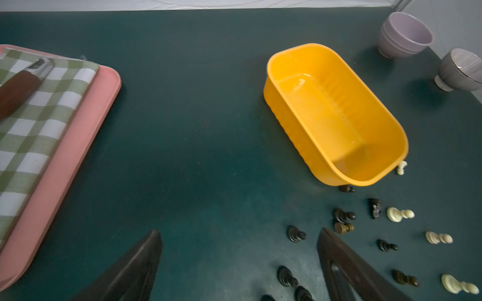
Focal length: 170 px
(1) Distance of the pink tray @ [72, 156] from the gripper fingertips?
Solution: 10.6 inches
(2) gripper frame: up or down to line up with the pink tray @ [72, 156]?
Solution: down
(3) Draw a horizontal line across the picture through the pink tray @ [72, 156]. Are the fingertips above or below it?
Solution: below
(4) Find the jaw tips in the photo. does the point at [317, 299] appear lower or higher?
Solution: lower
